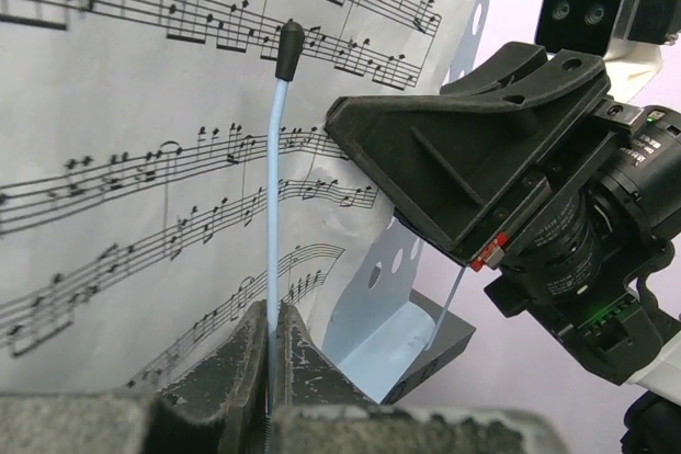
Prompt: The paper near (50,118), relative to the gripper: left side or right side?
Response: left

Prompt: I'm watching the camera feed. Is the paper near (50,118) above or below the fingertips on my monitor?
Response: above

